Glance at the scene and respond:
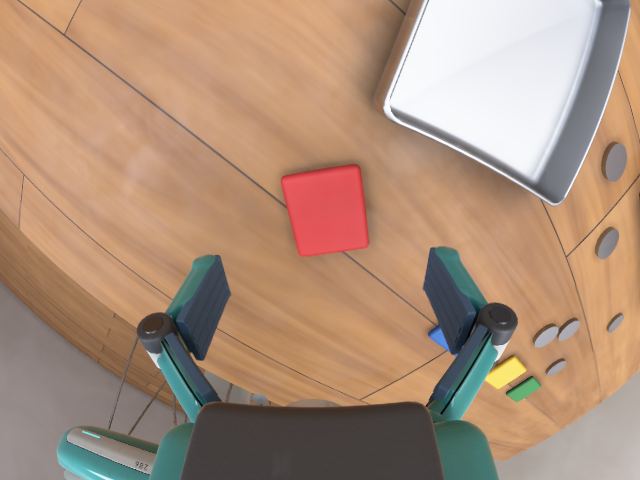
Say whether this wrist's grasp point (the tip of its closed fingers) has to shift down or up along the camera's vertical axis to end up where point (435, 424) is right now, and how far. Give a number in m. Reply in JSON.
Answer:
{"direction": "down", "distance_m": 0.023}

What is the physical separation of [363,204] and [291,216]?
46mm

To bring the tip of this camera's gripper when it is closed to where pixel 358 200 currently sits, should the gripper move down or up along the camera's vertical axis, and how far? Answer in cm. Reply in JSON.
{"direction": "up", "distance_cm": 3.9}

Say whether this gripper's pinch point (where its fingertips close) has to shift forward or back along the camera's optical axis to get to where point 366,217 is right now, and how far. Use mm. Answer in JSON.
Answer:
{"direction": "forward", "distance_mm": 53}

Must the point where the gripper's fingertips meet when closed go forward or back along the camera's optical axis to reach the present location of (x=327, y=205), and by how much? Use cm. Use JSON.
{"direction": "forward", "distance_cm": 4.5}

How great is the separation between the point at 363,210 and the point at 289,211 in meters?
0.047

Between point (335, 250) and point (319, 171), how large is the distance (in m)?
0.056

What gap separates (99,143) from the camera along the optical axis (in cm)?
16.4

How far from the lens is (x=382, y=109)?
0.130 metres

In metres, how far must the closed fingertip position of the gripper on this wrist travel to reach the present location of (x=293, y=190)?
0.064

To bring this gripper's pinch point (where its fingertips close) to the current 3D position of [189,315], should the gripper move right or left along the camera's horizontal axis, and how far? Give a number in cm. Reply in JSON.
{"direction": "left", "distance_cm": 5.1}

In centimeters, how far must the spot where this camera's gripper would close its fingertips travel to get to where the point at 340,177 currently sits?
6.4

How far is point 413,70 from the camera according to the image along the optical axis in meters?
0.142

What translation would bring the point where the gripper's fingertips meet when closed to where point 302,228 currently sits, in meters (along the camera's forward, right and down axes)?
(0.054, -0.014, -0.022)

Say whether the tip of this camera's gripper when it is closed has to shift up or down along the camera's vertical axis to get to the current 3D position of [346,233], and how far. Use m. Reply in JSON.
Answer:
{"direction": "up", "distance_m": 0.019}

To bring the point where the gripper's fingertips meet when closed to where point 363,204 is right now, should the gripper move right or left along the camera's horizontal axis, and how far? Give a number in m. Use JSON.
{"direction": "right", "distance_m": 0.025}

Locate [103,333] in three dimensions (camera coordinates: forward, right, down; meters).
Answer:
(1.497, -1.437, 0.621)

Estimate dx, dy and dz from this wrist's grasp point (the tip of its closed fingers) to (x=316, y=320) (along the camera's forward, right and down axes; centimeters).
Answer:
(10.8, -0.5, 5.4)

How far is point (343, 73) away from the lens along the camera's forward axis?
0.147 m

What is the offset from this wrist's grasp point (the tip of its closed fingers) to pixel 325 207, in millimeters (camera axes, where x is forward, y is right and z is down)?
(46, 1, -35)
